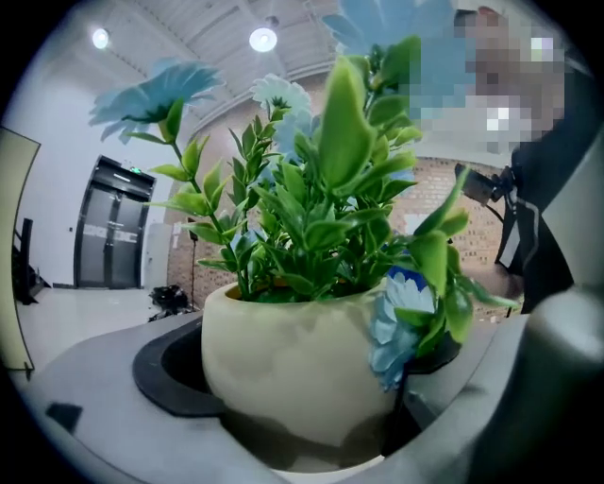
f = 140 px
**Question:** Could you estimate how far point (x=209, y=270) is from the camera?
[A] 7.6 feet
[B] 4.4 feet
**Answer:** [A] 7.6 feet

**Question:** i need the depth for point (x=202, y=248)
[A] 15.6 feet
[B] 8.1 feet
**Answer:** [B] 8.1 feet

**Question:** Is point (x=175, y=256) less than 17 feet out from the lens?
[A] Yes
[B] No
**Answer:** [A] Yes

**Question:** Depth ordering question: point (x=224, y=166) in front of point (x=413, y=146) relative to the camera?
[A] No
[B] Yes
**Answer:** [A] No

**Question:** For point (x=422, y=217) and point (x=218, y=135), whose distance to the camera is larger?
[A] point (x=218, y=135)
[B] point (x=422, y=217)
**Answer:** [A] point (x=218, y=135)

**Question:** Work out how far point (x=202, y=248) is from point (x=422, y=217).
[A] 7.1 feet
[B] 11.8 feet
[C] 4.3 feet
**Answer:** [B] 11.8 feet

